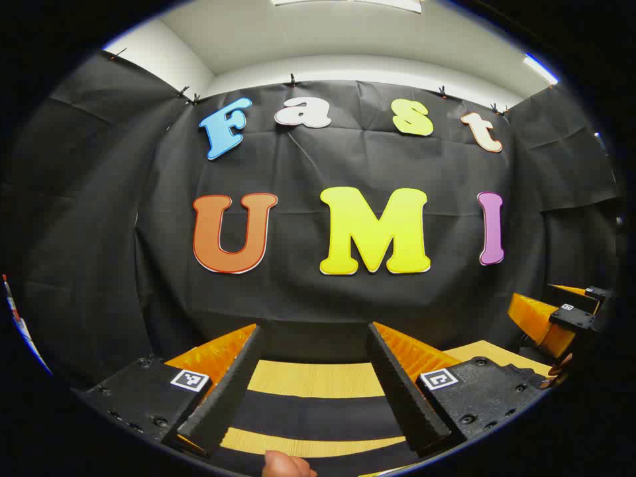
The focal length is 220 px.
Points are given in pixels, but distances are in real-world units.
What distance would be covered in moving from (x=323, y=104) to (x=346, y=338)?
3.241 feet

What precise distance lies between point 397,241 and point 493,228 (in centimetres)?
37.2

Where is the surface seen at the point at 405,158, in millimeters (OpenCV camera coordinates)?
(304, -317, 645)

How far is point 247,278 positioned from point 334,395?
453 millimetres

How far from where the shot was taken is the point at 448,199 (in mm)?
593

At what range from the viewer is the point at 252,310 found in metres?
0.581

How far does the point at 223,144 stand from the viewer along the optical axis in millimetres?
703

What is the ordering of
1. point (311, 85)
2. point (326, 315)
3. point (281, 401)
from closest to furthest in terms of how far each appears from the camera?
point (281, 401), point (326, 315), point (311, 85)

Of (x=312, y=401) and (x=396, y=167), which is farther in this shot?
(x=396, y=167)

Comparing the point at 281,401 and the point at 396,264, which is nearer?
the point at 281,401

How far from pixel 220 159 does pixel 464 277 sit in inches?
38.42

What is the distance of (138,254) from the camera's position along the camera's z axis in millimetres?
590

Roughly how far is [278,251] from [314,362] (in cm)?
42.4

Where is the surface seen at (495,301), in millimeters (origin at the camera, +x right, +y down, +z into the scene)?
(703, 278, 579)

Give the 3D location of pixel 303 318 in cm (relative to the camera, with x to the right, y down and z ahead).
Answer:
(-4.4, 26.8, 58.0)

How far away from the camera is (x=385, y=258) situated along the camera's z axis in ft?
1.973

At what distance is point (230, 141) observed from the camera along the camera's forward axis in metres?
0.704

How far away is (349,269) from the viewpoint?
600mm

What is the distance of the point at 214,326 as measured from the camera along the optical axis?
583 millimetres

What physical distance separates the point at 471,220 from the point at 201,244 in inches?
35.33

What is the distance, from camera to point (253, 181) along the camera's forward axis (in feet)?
2.178

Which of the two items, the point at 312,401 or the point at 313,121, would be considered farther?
the point at 313,121

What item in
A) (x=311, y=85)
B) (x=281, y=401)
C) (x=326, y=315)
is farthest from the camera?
(x=311, y=85)
